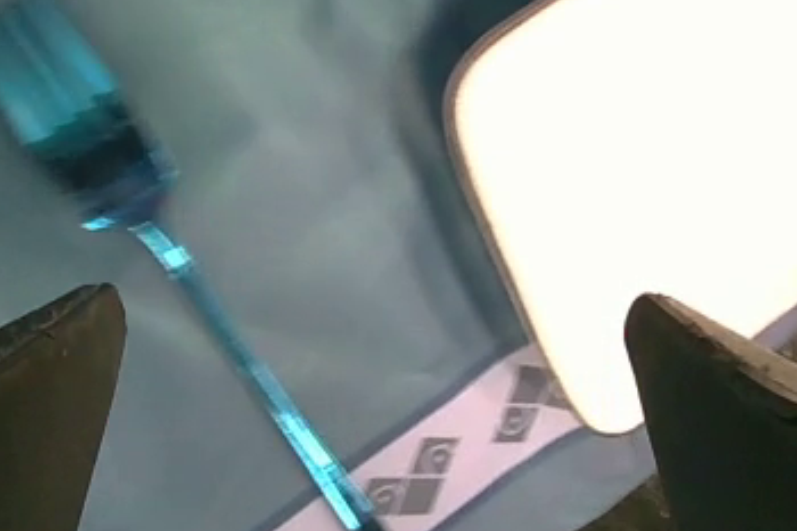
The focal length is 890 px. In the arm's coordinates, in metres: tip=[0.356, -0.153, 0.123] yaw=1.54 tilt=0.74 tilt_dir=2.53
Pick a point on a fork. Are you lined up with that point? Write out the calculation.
Fork: pixel (55, 94)
Spot straight below the gripper: (201, 174)
Gap right in the picture ≈ -0.038 m
Gap up in the picture ≈ 0.027 m
Picture right, in the arm's axes = (cos(yaw), sin(yaw)) = (cos(1.54), sin(1.54)) = (0.031, 1.000)
Picture up, in the arm's axes = (-sin(yaw), cos(yaw)) = (-1.000, 0.031)
Move = gap right × picture right + gap up × picture up = -0.038 × (0.031, 1.000) + 0.027 × (-1.000, 0.031) = (-0.028, -0.037) m
Goal = tip + move = (0.356, -0.153) + (-0.028, -0.037) = (0.328, -0.190) m
Distance to move = √((-0.028)² + (-0.037)²) = 0.046 m
Lined up (within 0.02 m)? 0.046 ≥ 0.02, so no
